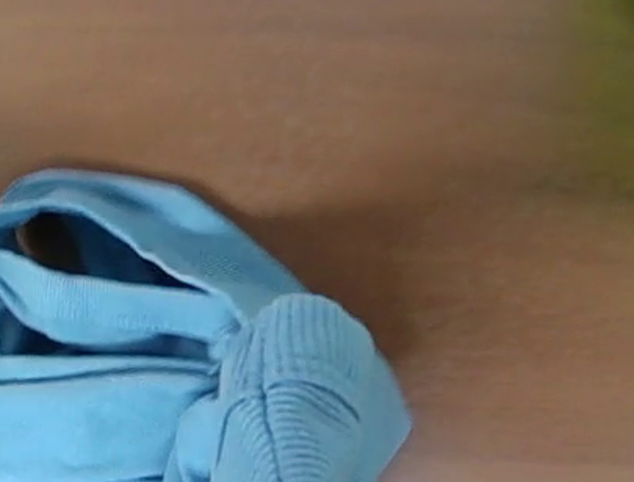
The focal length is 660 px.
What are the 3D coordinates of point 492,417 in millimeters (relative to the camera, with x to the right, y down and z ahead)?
(80, 82, 290)

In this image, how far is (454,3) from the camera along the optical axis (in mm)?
323

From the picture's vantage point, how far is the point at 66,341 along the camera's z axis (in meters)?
0.285

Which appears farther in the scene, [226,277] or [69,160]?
[69,160]

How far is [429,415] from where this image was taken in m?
0.292

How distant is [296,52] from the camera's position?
0.325 m

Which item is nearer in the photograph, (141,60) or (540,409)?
(540,409)

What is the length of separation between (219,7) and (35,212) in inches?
5.65

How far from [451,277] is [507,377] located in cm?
5.4

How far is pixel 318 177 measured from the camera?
0.314 metres

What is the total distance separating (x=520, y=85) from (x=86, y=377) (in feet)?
0.806

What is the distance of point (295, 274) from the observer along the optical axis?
30.8 cm

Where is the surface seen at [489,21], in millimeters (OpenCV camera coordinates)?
(89, -113, 320)

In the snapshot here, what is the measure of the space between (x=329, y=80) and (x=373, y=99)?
0.024 meters

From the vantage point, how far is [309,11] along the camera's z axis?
1.078 ft

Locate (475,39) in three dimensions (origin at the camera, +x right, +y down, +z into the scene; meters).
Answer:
(0.080, -0.102, 0.319)

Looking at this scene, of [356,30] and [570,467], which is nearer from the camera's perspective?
[570,467]

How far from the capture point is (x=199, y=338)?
0.892 ft

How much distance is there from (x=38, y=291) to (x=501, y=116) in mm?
234

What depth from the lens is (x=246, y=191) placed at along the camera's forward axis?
1.036 feet

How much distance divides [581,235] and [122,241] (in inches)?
8.63
